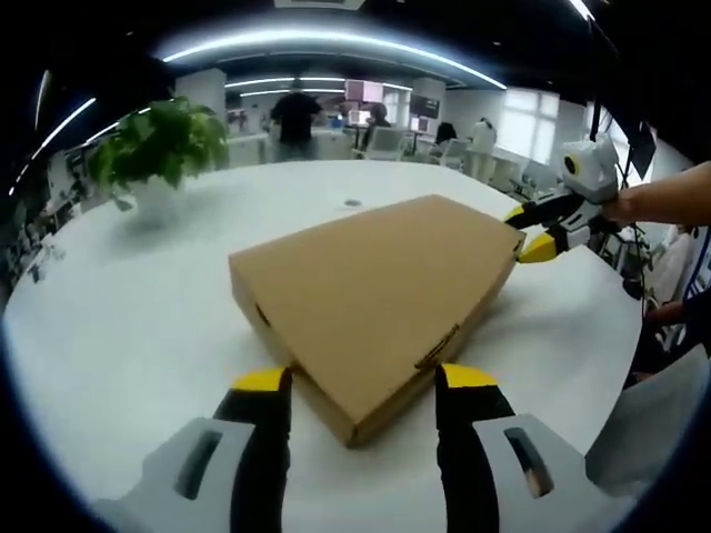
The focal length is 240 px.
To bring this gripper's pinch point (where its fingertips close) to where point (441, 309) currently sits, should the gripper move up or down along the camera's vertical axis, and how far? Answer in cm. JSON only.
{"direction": "up", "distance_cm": 2.4}

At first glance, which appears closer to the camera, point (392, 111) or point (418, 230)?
point (418, 230)

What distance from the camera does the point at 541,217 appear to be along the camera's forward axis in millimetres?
248

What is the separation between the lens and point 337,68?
4.009 metres

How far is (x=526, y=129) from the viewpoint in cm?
344.7

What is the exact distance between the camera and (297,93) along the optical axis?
203.4 centimetres

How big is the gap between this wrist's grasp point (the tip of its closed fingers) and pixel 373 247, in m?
0.083

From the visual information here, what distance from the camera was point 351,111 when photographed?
2.893m

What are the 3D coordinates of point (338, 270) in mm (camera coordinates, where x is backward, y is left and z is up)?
(-149, 16, -4)

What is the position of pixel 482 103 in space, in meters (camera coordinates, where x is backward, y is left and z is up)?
(-4.173, -2.885, 3.911)

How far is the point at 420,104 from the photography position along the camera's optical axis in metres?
3.061

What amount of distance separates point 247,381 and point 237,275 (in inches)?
3.12

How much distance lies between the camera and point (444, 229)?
0.226 metres

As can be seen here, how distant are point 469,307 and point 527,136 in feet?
17.928

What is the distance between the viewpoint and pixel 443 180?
85.4cm

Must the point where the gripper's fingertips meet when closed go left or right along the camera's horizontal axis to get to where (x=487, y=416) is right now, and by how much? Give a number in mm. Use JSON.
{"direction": "right", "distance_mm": 45}

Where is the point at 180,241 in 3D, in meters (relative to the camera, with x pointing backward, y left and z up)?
(-0.346, 0.349, 0.044)

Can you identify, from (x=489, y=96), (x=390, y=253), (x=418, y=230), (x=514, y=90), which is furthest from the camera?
(x=489, y=96)

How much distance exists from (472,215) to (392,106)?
587.7cm

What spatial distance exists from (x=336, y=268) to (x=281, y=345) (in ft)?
0.200

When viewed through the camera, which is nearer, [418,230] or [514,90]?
[418,230]

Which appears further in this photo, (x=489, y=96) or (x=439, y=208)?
(x=489, y=96)

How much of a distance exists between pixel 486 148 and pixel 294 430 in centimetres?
444.6

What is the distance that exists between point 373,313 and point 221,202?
1.860 feet

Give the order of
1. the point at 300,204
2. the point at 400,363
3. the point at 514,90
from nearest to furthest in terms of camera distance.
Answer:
the point at 400,363
the point at 300,204
the point at 514,90

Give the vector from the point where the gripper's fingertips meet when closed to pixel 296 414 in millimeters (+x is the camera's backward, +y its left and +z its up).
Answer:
(-28, 51, -68)

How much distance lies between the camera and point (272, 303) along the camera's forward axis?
4.80 inches
